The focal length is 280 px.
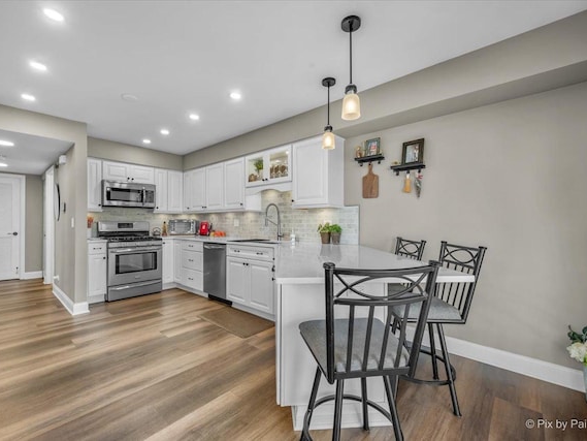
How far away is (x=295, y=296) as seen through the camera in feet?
5.13

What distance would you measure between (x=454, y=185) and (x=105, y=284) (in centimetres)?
462

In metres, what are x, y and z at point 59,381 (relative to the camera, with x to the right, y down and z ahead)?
(-1.71, 1.17, 2.03)

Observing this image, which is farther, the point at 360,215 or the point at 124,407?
the point at 360,215

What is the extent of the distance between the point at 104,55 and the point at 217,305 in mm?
3081

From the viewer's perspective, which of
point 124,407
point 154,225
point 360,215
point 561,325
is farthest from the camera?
point 154,225

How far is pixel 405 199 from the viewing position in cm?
287

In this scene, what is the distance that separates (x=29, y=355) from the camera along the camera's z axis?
2.43 metres

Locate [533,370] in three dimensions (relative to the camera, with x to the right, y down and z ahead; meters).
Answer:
(1.83, 1.14, 2.14)

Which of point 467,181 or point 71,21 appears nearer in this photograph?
point 71,21

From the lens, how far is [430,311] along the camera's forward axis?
1.68 m

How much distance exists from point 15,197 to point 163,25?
625 cm

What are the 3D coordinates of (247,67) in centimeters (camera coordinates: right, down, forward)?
(-40, -130, 239)

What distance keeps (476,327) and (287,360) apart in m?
1.84

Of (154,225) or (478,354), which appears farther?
(154,225)

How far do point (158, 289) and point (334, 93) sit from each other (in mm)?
3963

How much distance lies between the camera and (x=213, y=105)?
3161 millimetres

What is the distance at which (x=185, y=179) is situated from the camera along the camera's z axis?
17.7ft

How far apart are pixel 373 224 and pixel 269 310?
1.56m

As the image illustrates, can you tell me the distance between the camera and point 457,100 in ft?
7.61

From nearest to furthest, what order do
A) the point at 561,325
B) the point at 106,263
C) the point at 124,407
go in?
the point at 124,407 → the point at 561,325 → the point at 106,263

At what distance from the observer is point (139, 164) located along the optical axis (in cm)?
480

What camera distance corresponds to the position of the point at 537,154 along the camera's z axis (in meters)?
2.18
